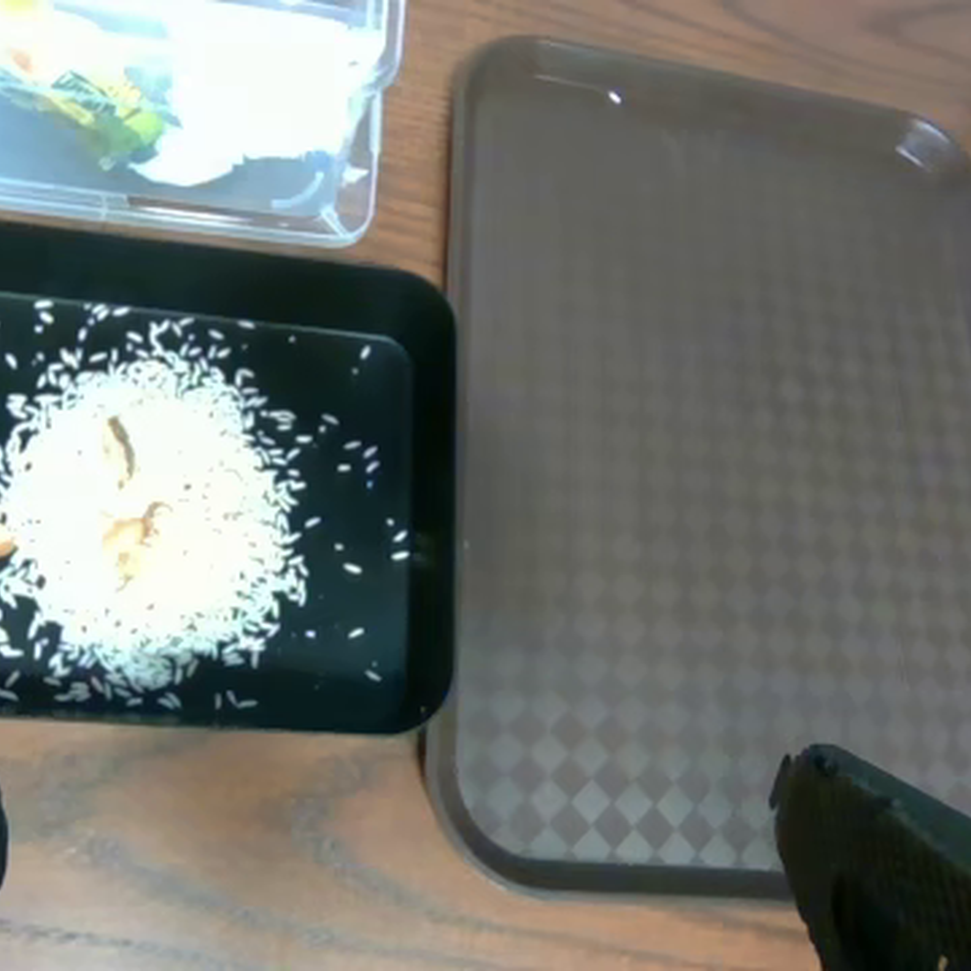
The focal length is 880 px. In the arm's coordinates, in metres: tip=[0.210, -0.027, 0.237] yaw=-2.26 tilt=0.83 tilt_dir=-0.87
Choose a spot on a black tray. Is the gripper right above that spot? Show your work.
Black tray: at (338, 333)
Where the gripper would land: (249, 804)
Offset right in the picture ≈ 0.026 m
Offset up in the picture ≈ 0.199 m
Picture right, in the arm's axes = (cos(yaw), sin(yaw)) = (cos(-2.26), sin(-2.26)) = (-0.636, -0.772)
Picture up, in the arm's axes = (-sin(yaw), cos(yaw)) = (0.772, -0.636)
Move = offset right × picture right + offset up × picture up = 0.026 × (-0.636, -0.772) + 0.199 × (0.772, -0.636) = (0.137, -0.147) m
New position = tip + move = (0.210, -0.027) + (0.137, -0.147) = (0.347, -0.174) m
Distance to move = √(0.137² + (-0.147)²) = 0.201 m
Lined up (within 0.02 m)? 0.201 ≥ 0.02, so no
